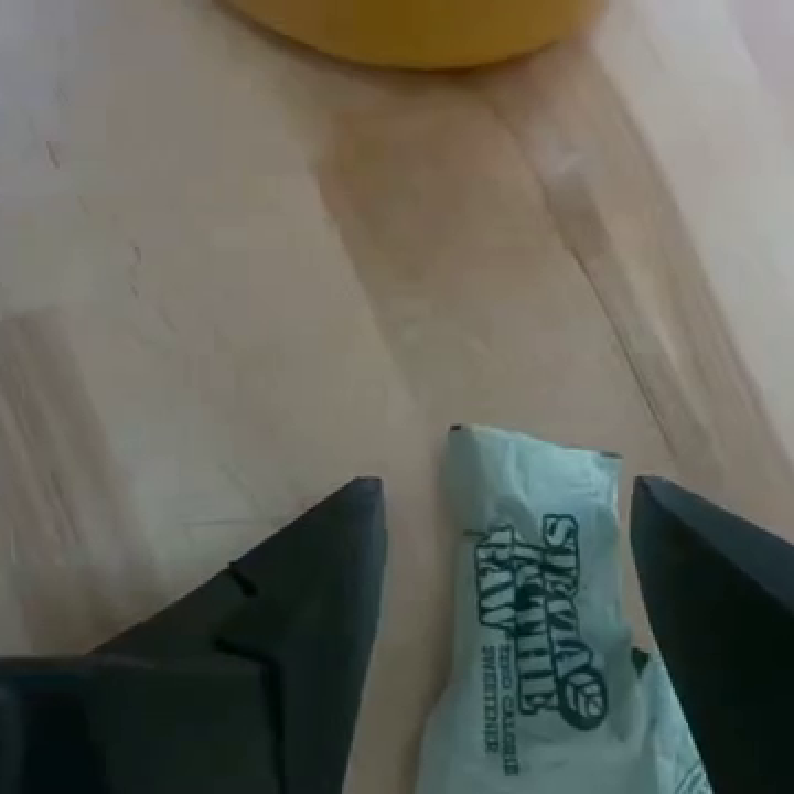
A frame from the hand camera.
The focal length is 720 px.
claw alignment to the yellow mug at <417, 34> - left: 1.6cm, up: 6.9cm
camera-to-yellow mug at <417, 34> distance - 11.1cm
